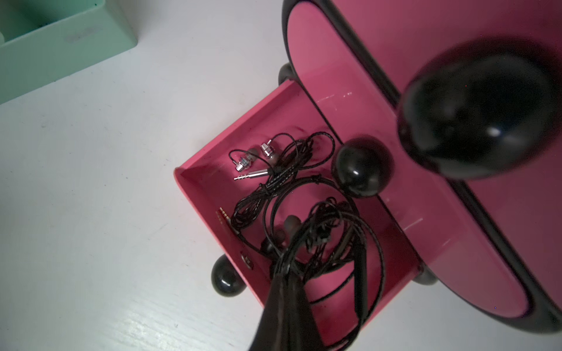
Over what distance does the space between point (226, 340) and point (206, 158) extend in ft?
0.480

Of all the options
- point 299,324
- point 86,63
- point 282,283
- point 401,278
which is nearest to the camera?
point 299,324

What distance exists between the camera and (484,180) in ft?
0.221

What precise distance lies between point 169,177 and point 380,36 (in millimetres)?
191

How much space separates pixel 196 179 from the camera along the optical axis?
17.4cm

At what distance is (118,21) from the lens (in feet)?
0.603

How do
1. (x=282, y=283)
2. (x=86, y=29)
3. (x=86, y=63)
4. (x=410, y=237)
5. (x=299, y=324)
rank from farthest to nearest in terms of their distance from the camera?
(x=86, y=63) → (x=86, y=29) → (x=410, y=237) → (x=282, y=283) → (x=299, y=324)

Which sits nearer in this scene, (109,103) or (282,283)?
(282,283)

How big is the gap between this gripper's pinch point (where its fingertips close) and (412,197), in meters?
0.078

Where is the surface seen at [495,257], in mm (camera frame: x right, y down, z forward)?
(85, 31, 79)

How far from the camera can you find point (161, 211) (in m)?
0.183

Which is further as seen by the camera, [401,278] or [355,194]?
[401,278]

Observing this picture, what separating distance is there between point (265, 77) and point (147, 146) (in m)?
0.136

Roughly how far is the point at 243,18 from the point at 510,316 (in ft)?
0.981

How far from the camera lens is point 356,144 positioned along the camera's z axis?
0.333 feet

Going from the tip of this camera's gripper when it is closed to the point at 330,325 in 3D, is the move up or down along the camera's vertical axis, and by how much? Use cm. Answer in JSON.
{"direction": "down", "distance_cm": 6.7}

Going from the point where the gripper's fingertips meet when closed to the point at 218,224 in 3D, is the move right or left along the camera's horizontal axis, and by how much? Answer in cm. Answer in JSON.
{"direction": "left", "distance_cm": 5.1}

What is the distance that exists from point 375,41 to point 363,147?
42 millimetres

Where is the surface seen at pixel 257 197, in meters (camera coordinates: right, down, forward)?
(-0.021, 0.019, 0.171)

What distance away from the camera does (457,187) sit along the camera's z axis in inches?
3.05

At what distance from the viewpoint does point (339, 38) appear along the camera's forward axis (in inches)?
3.51

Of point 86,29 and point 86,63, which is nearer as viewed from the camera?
point 86,29

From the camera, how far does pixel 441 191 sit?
0.085m

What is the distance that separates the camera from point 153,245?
0.583ft

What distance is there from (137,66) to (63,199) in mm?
137

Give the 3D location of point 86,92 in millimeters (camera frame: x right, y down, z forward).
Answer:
(-196, -77, 197)

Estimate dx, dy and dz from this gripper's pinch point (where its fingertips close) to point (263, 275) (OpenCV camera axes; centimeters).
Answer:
(-1.6, 2.8, 6.9)
